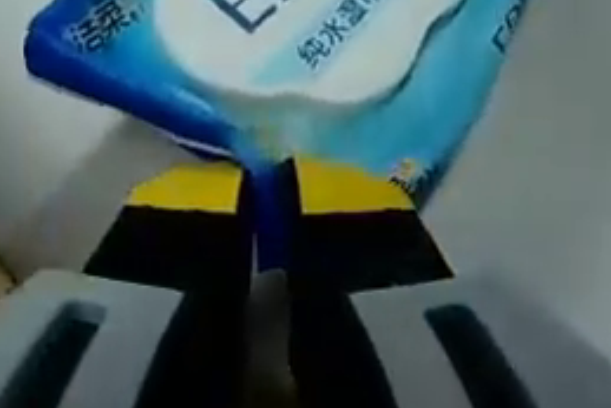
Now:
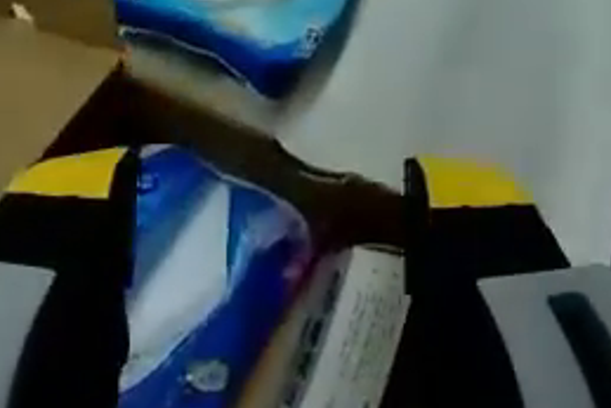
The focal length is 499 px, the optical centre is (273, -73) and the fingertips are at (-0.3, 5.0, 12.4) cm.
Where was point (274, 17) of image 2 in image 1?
[341, 144]
